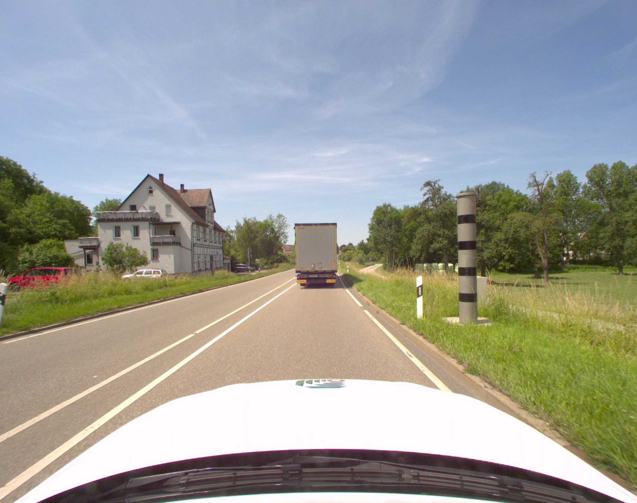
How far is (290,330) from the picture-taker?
274 inches

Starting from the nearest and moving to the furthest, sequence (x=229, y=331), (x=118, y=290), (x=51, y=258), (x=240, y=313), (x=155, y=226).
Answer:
(x=229, y=331), (x=240, y=313), (x=118, y=290), (x=51, y=258), (x=155, y=226)

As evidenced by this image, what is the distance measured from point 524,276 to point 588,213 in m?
24.5

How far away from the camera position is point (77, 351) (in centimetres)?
545

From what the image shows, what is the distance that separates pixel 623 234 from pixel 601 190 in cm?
2232

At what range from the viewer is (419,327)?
619cm

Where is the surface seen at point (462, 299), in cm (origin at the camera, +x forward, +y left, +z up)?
(710, -334, -110)

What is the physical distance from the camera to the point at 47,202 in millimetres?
63757

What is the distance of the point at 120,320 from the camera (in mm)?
8648

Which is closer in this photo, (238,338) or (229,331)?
(238,338)

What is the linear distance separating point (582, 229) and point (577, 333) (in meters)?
81.2

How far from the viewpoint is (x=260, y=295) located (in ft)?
49.8

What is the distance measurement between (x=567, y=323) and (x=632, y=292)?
27.5 metres

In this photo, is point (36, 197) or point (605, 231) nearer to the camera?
point (605, 231)

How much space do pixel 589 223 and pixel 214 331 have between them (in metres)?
81.3

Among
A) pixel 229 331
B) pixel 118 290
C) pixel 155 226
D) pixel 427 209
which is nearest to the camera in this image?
pixel 229 331

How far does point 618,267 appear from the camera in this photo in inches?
2426

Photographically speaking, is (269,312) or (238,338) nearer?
(238,338)

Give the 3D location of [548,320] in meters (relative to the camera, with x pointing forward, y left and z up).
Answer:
(5.96, -4.48, -1.34)

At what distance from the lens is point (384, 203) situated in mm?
58867

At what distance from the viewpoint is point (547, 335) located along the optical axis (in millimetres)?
5283

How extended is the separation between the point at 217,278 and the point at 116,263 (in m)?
13.0

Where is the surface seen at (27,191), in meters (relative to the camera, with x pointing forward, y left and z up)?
(70.81, 67.75, 13.64)
